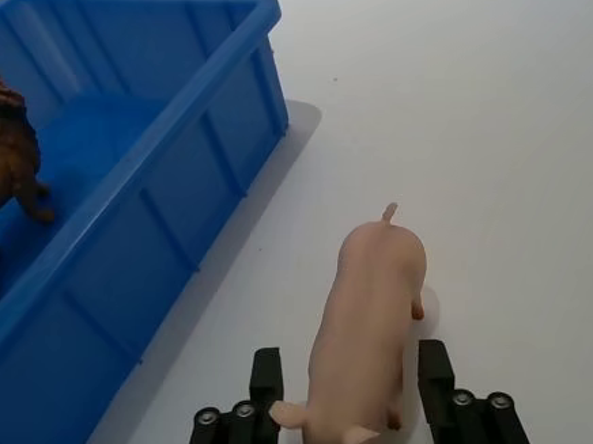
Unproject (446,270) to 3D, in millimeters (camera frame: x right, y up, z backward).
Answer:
(64, -21, -222)

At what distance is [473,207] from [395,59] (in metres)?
0.13

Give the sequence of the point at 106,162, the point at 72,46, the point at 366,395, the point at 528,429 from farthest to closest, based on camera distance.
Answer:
1. the point at 72,46
2. the point at 106,162
3. the point at 528,429
4. the point at 366,395

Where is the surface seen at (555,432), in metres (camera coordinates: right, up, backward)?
(0.087, -0.071, -0.173)

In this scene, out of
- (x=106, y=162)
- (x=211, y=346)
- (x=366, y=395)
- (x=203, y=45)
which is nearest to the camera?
(x=366, y=395)

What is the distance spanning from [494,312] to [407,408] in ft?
0.17

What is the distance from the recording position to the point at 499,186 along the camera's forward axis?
246 mm

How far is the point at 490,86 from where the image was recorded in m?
0.29

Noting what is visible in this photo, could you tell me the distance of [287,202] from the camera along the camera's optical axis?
265 mm

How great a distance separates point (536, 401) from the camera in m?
0.18

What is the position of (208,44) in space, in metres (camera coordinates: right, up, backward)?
(-0.046, 0.095, -0.290)

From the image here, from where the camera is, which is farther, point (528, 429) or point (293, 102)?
point (293, 102)

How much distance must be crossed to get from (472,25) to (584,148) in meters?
0.13

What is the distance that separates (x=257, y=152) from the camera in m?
0.28

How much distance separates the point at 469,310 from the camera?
0.21m

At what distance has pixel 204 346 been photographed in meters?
0.22

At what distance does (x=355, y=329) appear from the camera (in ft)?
0.52

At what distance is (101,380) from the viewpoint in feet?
0.67

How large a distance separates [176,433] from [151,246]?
71 mm

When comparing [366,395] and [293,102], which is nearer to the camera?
[366,395]

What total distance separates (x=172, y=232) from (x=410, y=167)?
0.394 ft

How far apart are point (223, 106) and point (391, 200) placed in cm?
8.8

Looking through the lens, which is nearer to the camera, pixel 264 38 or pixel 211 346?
pixel 211 346
